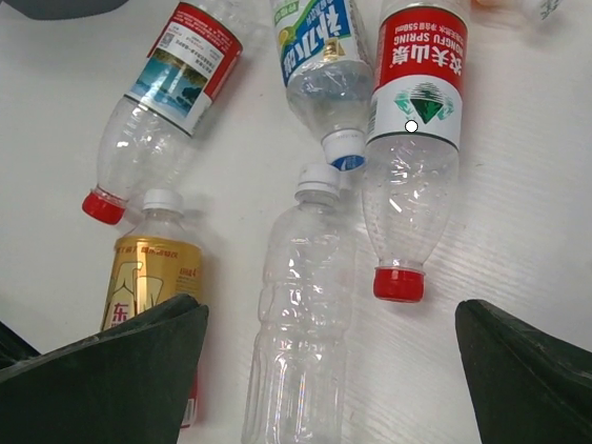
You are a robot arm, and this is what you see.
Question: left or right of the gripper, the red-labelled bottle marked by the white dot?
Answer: Right.

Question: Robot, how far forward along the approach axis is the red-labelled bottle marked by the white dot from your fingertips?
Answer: 0.158 meters.

